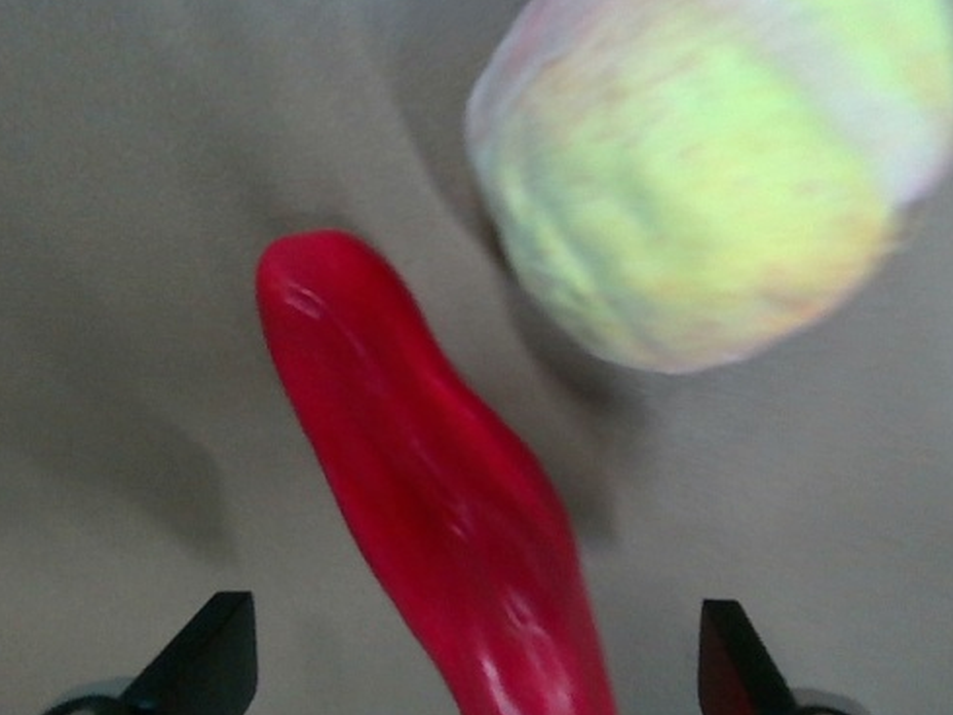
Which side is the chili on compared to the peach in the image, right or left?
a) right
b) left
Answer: b)
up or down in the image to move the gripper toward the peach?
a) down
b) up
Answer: b)
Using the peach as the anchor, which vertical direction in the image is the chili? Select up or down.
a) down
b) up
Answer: a)
